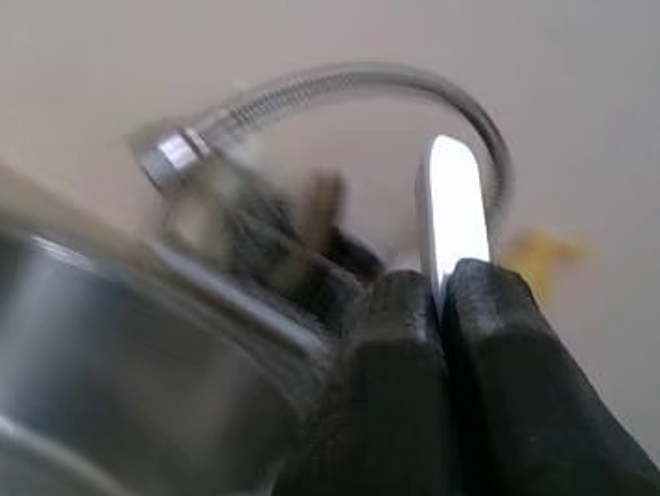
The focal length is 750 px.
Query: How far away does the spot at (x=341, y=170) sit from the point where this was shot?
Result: 68.9cm
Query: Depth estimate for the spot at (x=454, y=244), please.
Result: 10.0cm
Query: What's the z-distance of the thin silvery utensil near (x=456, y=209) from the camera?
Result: 10.5cm
